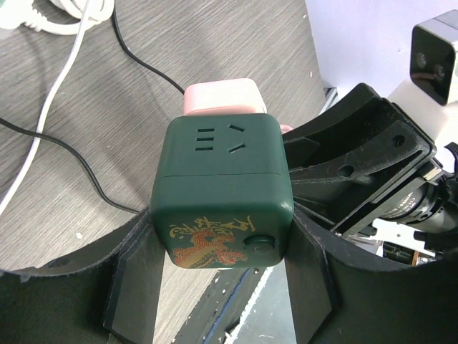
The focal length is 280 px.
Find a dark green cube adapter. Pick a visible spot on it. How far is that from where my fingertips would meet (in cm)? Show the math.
Where the fingertips would meet: pixel (223, 208), depth ≈ 14.9 cm
Dark green cube adapter: pixel (222, 208), depth ≈ 10.1 cm
Forward = object depth − fingertip depth = 10.1 − 14.9 = -4.8 cm
Right of the fingertips ≈ 0.1 cm
Down from the fingertips ≈ -0.6 cm
Distance = √(forward² + right² + down²) = √((-4.8)² + 0.1² + (-0.6)²) = 4.8 cm
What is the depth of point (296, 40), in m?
0.49
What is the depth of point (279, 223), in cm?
10.6
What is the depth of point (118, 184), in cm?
26.6
